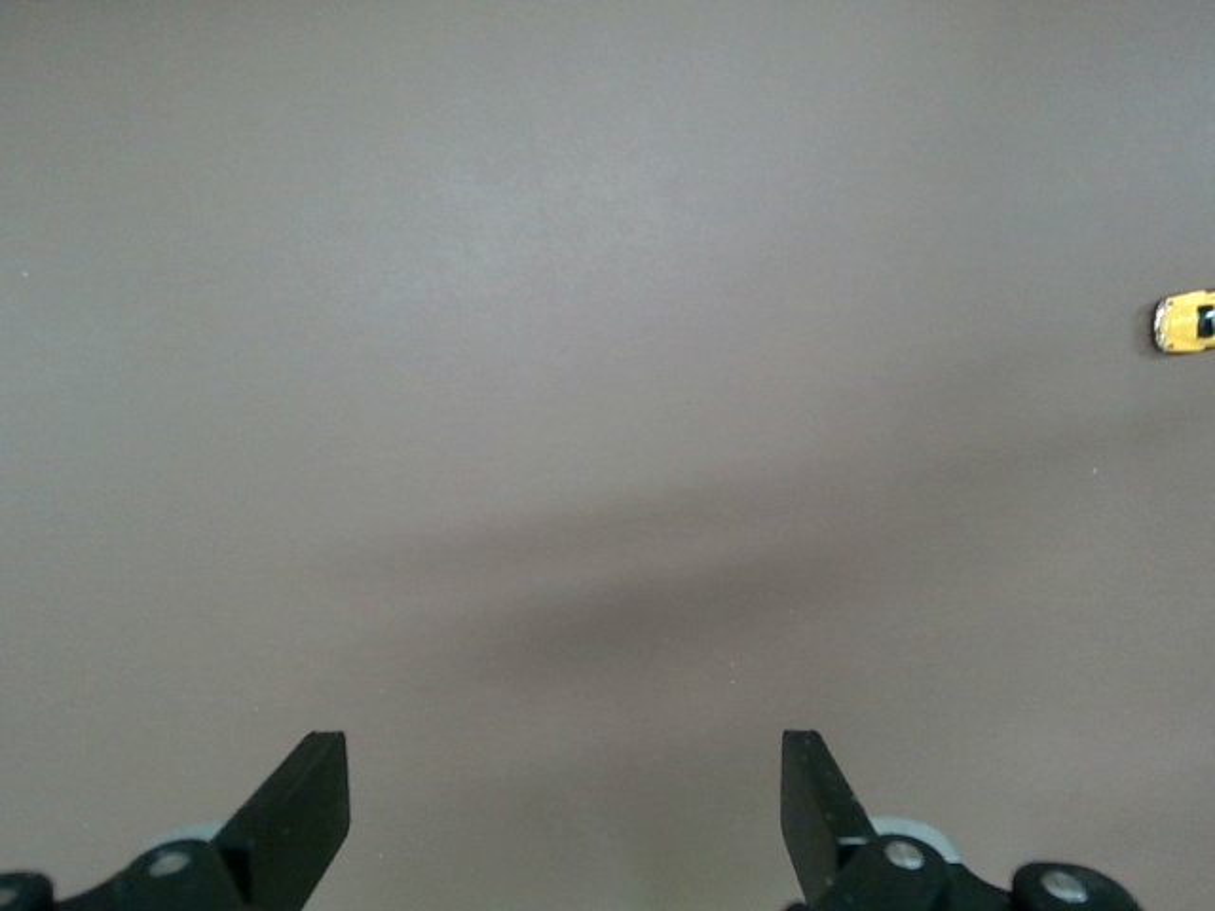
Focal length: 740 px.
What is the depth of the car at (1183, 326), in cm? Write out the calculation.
Physical span ≈ 4.6 cm
Opposite edges: (1183, 293), (1183, 352)
Apparent span = 352 - 293 = 59 px
Distance = focal length · physical span / apparent span = 740 · 4.6 / 59 = 57.7 cm
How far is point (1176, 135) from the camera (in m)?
0.559
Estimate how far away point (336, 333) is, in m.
0.549
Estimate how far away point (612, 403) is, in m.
0.569
